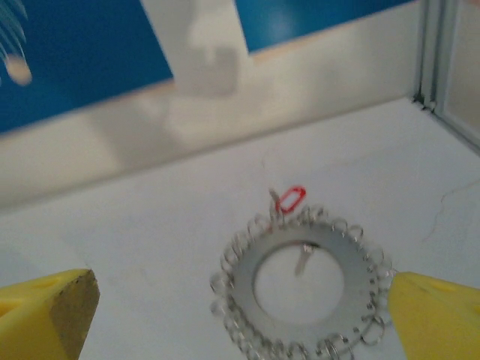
Which side of the red key tag at (292, 198) is its far side from the gripper, left or right, as the camera sees it? -> right
If a conveyor moved the silver key at (307, 249) sideways until it reached the gripper, would it carry the silver key at (307, 249) right or left in the camera image? -> left
